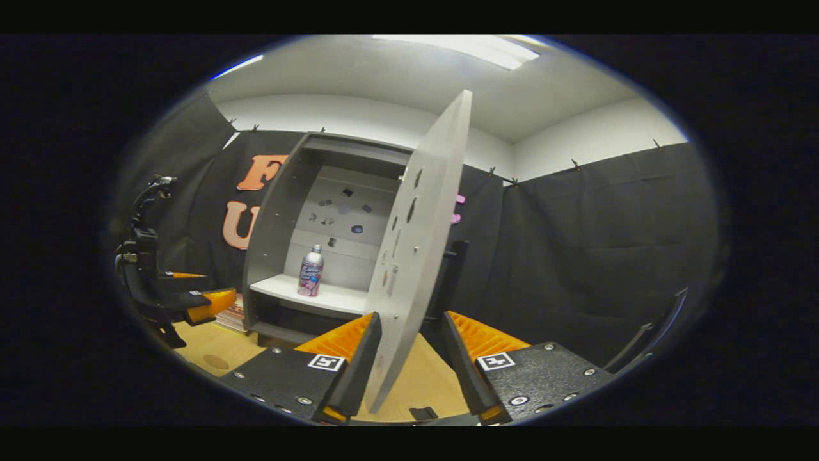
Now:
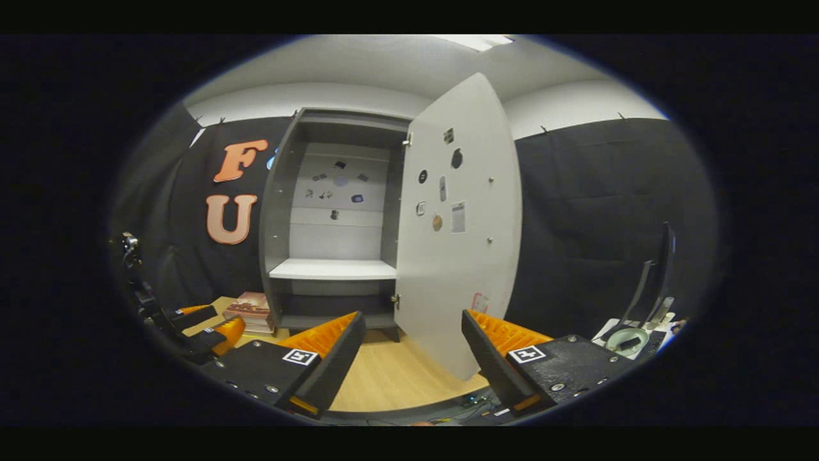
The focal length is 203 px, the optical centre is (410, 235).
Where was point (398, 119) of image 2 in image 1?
[402, 150]
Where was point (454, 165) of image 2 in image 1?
[408, 218]
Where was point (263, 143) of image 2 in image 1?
[284, 159]
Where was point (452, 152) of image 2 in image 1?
[412, 200]
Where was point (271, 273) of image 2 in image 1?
[252, 285]
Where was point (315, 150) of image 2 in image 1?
[326, 174]
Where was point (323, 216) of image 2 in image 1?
[321, 242]
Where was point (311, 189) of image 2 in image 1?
[315, 214]
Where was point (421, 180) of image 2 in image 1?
[392, 227]
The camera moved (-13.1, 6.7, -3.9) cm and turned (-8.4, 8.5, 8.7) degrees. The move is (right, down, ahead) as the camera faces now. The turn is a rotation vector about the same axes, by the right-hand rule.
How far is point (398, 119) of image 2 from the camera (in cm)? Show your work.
Same point in image 1: (402, 150)
Lens distortion: too large to triangulate
Depth by eye ≈ 60.0 cm
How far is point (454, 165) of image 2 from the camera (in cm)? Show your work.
Same point in image 1: (408, 218)
Lens distortion: too large to triangulate
Depth by eye ≈ 32.6 cm
